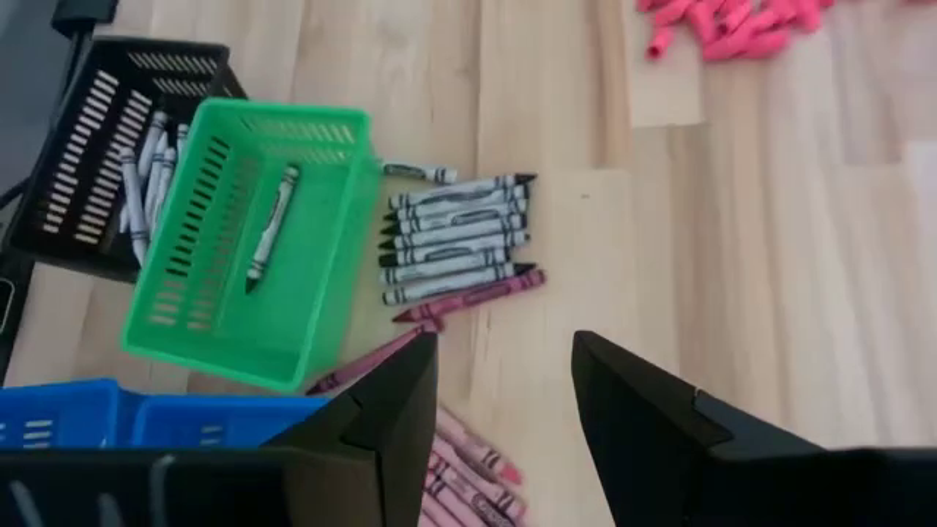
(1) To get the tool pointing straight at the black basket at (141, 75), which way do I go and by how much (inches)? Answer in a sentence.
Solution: Correction is 9.5 inches left and 2.6 inches up.
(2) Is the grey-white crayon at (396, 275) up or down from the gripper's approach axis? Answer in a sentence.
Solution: To aim directly at the grey-white crayon at (396, 275), the end effector must shift, in its own frame, down.
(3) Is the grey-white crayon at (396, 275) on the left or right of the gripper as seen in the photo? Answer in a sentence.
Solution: I'm going with left.
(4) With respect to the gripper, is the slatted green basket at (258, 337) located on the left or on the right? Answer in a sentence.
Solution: It's left for the slatted green basket at (258, 337).
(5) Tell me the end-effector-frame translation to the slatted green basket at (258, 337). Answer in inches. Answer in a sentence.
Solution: The gripper should go 5.5 inches left, 3.5 inches down and 6.5 inches forward.
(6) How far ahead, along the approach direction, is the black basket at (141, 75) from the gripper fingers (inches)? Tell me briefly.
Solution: 10.5 inches more.
